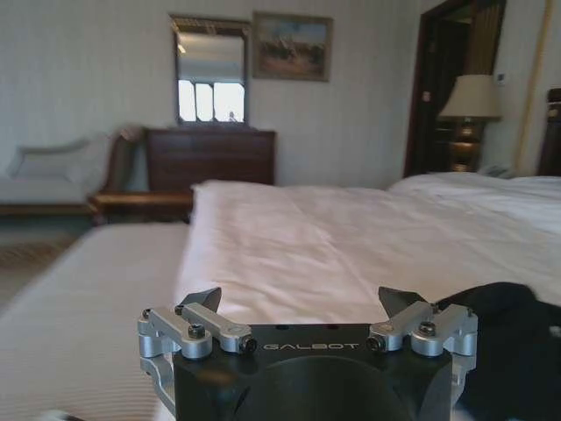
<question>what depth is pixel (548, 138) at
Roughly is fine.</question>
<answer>2.1 m.</answer>
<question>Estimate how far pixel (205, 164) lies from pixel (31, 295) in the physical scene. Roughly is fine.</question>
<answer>2.2 m.</answer>
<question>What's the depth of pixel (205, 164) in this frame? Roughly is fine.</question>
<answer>3.1 m.</answer>
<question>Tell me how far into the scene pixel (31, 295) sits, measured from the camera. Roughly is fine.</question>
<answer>0.9 m.</answer>
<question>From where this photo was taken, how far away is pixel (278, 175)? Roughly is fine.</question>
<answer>3.7 m.</answer>
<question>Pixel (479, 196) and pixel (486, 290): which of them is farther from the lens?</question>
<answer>Pixel (479, 196).</answer>
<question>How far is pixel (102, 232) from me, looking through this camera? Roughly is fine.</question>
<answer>1.5 m.</answer>
